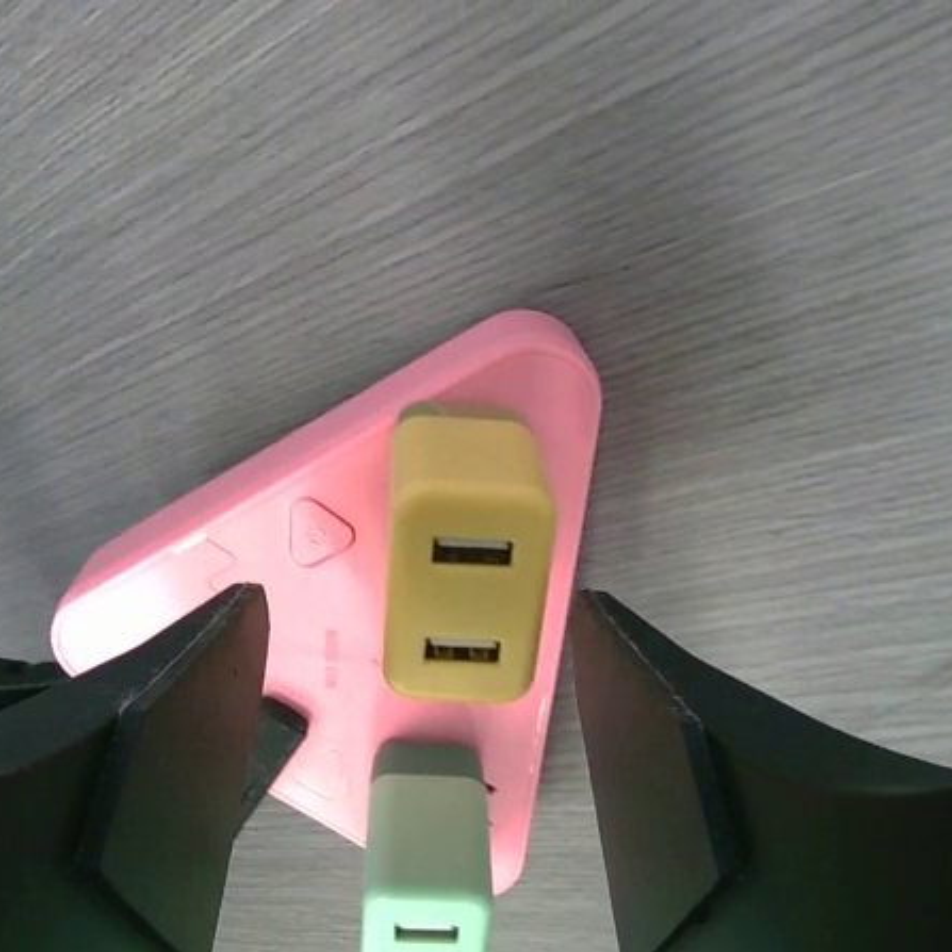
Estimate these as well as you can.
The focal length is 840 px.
How far must I translate sideways so my jaws align with the yellow plug at (471, 559) in centimetres? Answer: Right by 0.9 cm
How far into the scene is the yellow plug at (471, 559), counting from the camera in centimetres? Answer: 13.7 cm
how far the green plug at (424, 882) from gripper fingers
(Unit: centimetres) Answer: 5.7 cm
